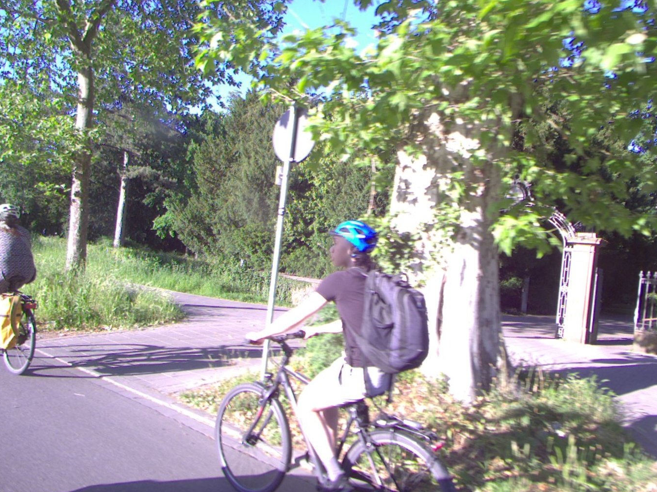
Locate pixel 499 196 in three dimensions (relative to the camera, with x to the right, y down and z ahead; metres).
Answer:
(1.78, -0.50, 4.91)

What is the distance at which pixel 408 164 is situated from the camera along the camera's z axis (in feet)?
16.7

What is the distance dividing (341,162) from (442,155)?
1093 millimetres

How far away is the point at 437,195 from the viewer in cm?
484

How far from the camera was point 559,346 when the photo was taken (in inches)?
486

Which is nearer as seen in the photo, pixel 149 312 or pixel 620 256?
pixel 149 312

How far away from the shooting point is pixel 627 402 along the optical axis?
6237 mm

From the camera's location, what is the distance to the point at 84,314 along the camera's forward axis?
8.47 m

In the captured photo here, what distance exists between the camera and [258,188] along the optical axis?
33994mm

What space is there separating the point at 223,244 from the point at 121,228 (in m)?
27.2

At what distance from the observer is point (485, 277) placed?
466 centimetres

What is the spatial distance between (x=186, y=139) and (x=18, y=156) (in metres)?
52.7

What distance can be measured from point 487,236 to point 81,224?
29.5ft

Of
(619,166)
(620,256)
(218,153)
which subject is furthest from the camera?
(218,153)

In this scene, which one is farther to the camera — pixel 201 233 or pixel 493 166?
pixel 201 233

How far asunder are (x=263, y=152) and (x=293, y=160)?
30.2m

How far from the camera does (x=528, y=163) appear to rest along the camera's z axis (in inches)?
173

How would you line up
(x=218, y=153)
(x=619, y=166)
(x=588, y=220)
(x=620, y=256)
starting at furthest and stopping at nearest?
(x=218, y=153) → (x=620, y=256) → (x=588, y=220) → (x=619, y=166)

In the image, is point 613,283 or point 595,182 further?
point 613,283

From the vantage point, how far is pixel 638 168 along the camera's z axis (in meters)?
4.55

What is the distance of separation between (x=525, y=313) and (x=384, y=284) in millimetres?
25156

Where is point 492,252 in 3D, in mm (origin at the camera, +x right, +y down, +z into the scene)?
(1682, 61, 4822)

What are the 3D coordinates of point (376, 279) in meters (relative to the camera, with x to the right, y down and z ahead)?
(0.26, 0.17, 2.53)
